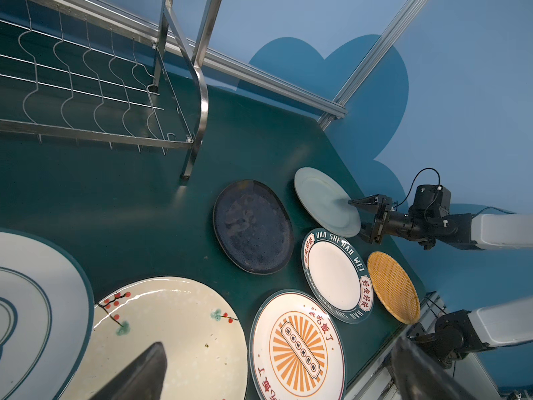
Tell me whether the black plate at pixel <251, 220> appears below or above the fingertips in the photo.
In the photo, the black plate at pixel <251, 220> is above the fingertips.
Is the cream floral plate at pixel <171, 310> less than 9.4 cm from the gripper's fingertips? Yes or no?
no
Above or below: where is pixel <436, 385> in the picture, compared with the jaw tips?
In the picture, pixel <436, 385> is below the jaw tips.
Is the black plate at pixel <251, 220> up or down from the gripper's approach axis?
In the end effector's frame, pointing straight at the black plate at pixel <251, 220> requires the gripper to move down.
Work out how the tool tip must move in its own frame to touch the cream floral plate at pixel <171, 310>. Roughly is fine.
The gripper should go 0.13 m to the left, 0.13 m down and 0.14 m forward.
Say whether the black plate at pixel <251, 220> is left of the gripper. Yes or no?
yes
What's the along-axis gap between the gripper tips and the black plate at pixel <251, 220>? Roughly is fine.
0.31 m along the approach axis.
